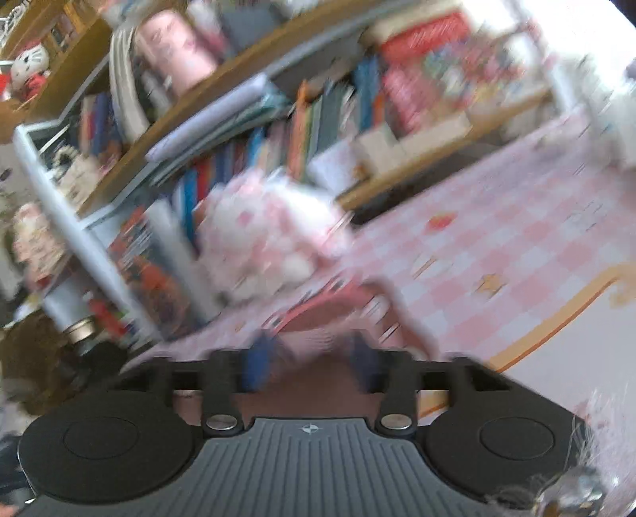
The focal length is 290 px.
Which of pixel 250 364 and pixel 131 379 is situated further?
pixel 250 364

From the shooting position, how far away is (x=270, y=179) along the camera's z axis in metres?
0.412

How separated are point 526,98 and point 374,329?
49.4 cm

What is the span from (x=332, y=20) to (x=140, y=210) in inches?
18.00

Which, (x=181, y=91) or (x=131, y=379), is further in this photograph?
(x=181, y=91)

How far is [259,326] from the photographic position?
0.377 metres

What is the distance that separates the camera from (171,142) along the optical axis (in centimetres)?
38.4

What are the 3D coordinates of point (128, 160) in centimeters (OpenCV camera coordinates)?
(-31.8, -18.4, 43.4)

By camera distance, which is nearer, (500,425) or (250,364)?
(500,425)

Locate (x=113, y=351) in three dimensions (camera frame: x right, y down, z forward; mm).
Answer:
(-508, 227, 631)

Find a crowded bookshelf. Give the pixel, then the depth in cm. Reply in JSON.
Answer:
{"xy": [278, 131], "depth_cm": 49.0}

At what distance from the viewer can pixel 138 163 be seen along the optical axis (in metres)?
0.486

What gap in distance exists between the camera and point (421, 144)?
1.378ft

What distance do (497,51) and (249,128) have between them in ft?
1.545

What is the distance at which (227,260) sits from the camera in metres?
0.435

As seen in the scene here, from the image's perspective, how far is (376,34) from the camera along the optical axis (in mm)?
391

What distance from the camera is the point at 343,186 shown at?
48.7 cm

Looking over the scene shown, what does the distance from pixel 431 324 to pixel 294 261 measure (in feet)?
0.723
